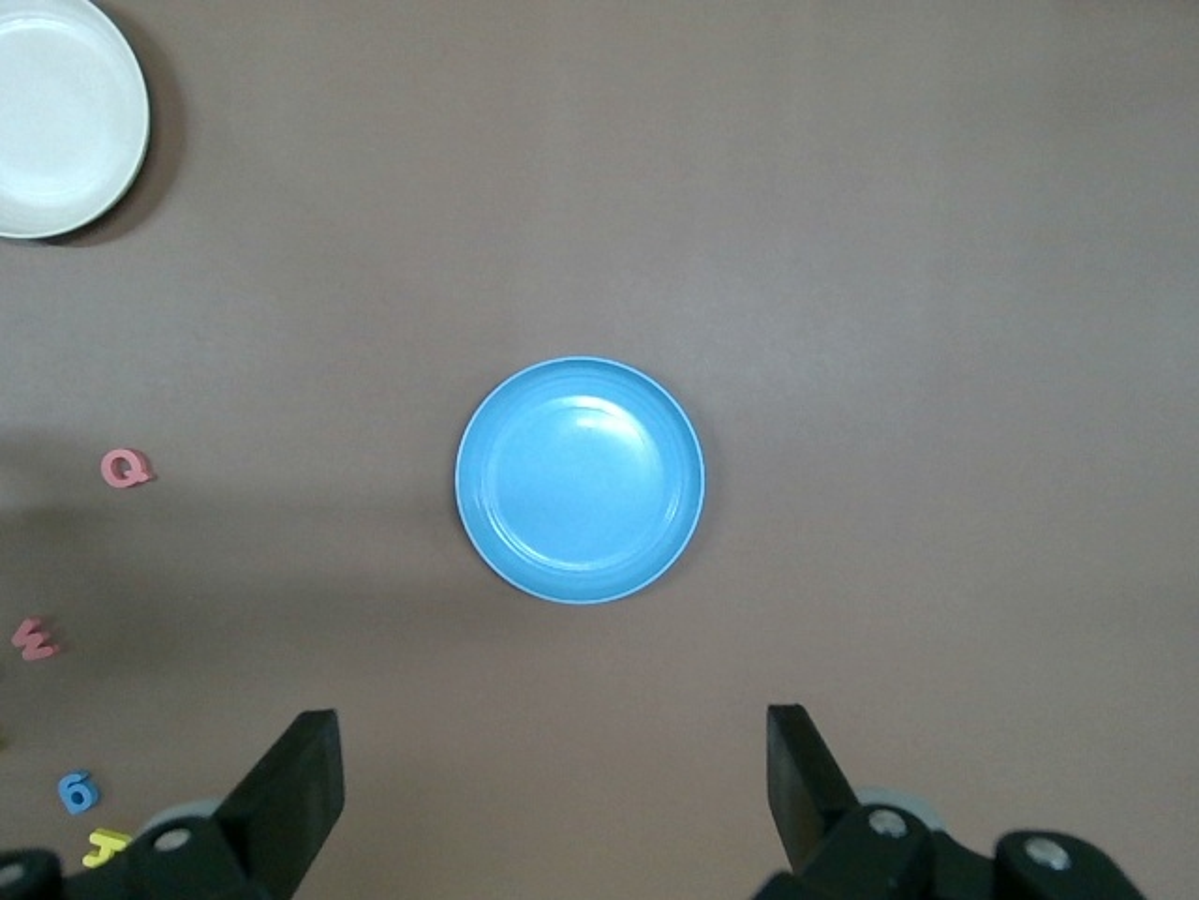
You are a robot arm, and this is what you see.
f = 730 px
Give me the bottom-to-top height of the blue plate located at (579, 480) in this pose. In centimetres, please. about 2 cm
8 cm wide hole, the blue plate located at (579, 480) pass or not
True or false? false
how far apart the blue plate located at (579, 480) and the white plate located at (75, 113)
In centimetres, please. about 50 cm
